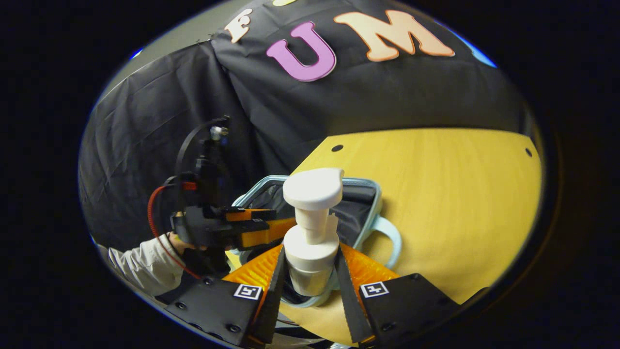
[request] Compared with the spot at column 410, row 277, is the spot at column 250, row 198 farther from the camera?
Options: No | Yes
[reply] Yes
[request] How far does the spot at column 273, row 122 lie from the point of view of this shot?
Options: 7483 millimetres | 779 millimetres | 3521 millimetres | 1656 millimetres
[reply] 779 millimetres
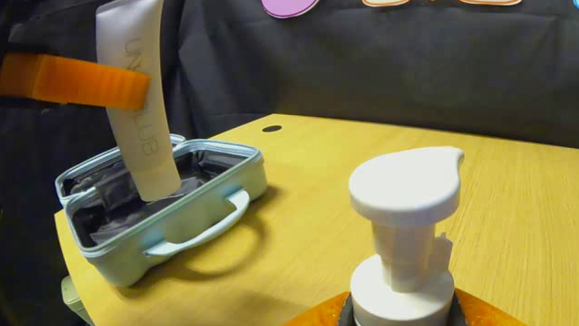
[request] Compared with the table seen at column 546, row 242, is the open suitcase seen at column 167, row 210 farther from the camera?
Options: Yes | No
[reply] Yes
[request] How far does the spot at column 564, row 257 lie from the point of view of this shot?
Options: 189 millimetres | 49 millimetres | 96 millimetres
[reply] 189 millimetres
